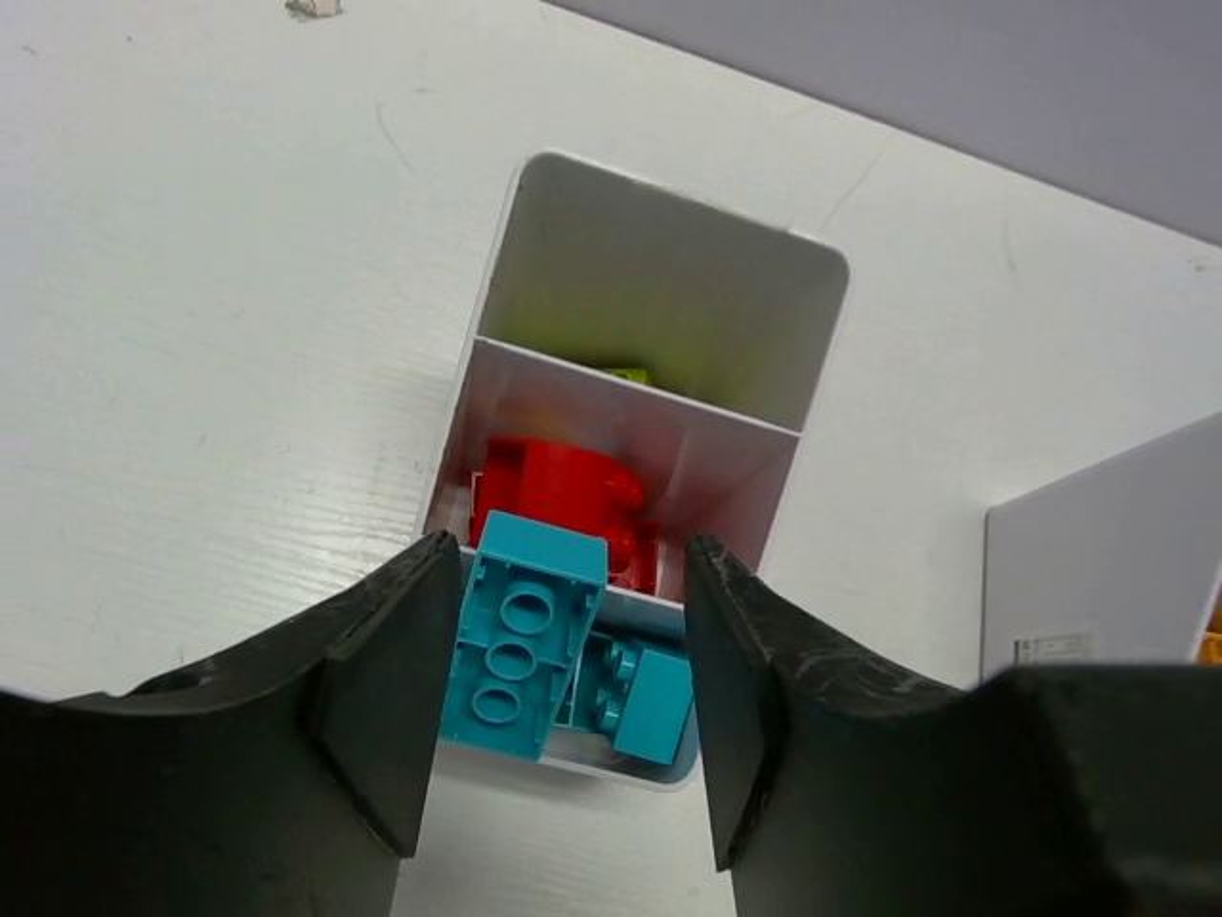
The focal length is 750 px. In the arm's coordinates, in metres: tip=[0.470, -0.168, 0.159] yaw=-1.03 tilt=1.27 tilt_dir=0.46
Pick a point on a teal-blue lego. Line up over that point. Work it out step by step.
Teal-blue lego: pixel (537, 583)
Spot straight below the gripper: (542, 582)
Error right in the picture ≈ -0.001 m
Error up in the picture ≈ 0.001 m
Picture right, in the arm's axes = (cos(yaw), sin(yaw)) = (cos(-1.03), sin(-1.03)) = (0.515, -0.857)
Picture up, in the arm's axes = (-sin(yaw), cos(yaw)) = (0.857, 0.515)
Move = error right × picture right + error up × picture up = -0.001 × (0.515, -0.857) + 0.001 × (0.857, 0.515) = (0.000, 0.001) m
Target = tip + move = (0.470, -0.168) + (0.000, 0.001) = (0.470, -0.167) m
Distance to move = √(0.000² + 0.001²) = 0.001 m
Lined up already (within 0.02 m)? 0.001 < 0.02, so yes
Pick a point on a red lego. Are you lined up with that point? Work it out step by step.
Red lego: pixel (575, 488)
Spot straight below the gripper: (542, 582)
Error right in the picture ≈ 0.012 m
Error up in the picture ≈ 0.031 m
Picture right, in the arm's axes = (cos(yaw), sin(yaw)) = (cos(-1.03), sin(-1.03)) = (0.515, -0.857)
Picture up, in the arm's axes = (-sin(yaw), cos(yaw)) = (0.857, 0.515)
Move = error right × picture right + error up × picture up = 0.012 × (0.515, -0.857) + 0.031 × (0.857, 0.515) = (0.033, 0.006) m
Target = tip + move = (0.470, -0.168) + (0.033, 0.006) = (0.503, -0.162) m
Distance to move = √(0.033² + 0.006²) = 0.034 m
Lined up (within 0.02 m)? 0.034 ≥ 0.02, so no
